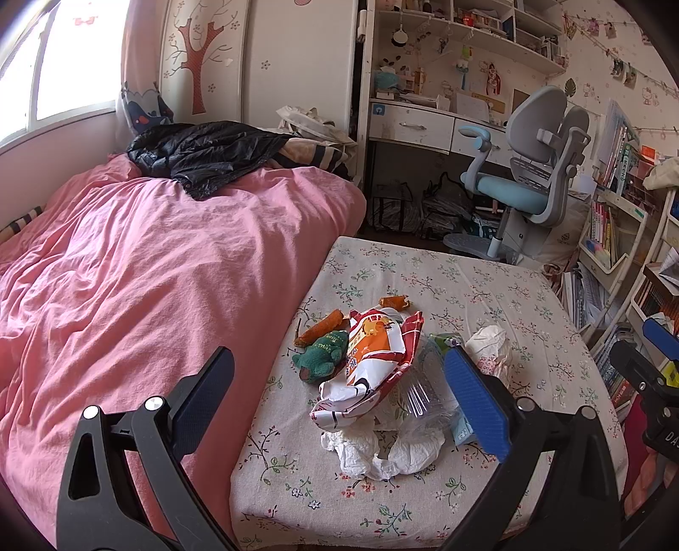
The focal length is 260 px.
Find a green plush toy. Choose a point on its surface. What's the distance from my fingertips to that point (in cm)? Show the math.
Where the fingertips would meet: pixel (337, 344), depth ≈ 13.1 cm
Green plush toy: pixel (319, 360), depth ≈ 25.3 cm
Forward = object depth - fingertip depth = 25.3 - 13.1 = 12.2 cm
Right of the fingertips ≈ -1.8 cm
Down from the fingertips ≈ 5.0 cm
Total distance = √(forward² + right² + down²) = √(12.2² + (-1.8)² + 5.0²) = 13.3 cm
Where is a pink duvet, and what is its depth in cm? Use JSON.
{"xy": [126, 284], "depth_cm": 26.8}
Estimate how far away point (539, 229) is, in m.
0.924
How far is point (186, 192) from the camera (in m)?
0.550
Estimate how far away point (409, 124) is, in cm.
107.8
